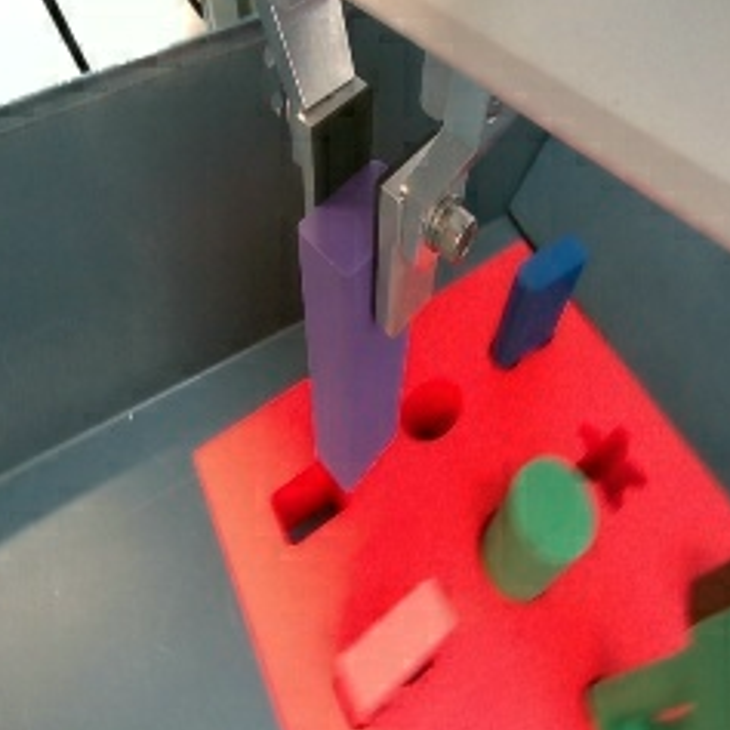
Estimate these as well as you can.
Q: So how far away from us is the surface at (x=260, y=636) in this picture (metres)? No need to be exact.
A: 0.21 metres
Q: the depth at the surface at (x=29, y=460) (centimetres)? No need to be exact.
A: 30 centimetres
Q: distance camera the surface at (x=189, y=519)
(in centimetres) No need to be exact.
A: 29 centimetres
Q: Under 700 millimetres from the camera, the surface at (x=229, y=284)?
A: yes
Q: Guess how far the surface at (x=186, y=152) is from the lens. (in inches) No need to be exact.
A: 10 inches
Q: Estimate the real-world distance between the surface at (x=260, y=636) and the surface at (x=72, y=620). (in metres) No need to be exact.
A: 0.13 metres
